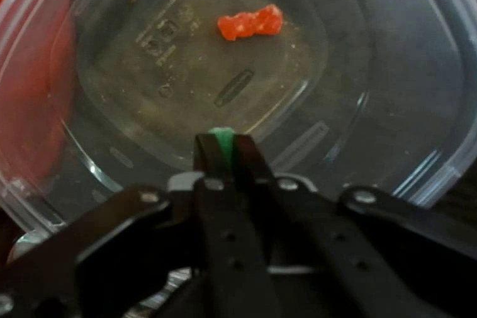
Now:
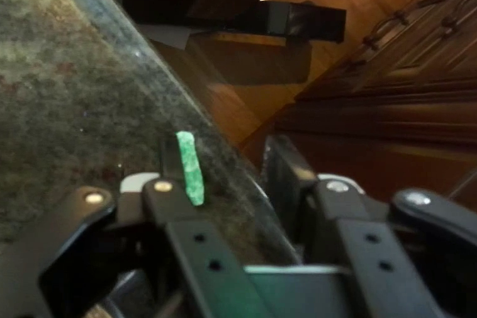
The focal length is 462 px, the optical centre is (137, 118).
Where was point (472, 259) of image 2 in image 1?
on the gripper
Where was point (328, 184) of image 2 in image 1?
on the gripper
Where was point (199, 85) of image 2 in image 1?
out of view
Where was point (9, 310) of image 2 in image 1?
on the gripper
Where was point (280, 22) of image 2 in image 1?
out of view
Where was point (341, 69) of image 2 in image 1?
out of view
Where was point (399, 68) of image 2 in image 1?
out of view
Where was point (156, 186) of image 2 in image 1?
moved
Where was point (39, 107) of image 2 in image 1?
out of view
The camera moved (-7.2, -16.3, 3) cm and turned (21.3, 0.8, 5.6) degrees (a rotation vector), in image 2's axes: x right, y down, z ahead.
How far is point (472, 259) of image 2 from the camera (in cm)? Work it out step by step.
In image 1: it moves with the camera, so can't triangulate
Estimated depth ≈ 11.2 cm
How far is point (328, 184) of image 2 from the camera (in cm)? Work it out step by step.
In image 1: it moves with the camera, so can't triangulate
Estimated depth ≈ 13.5 cm
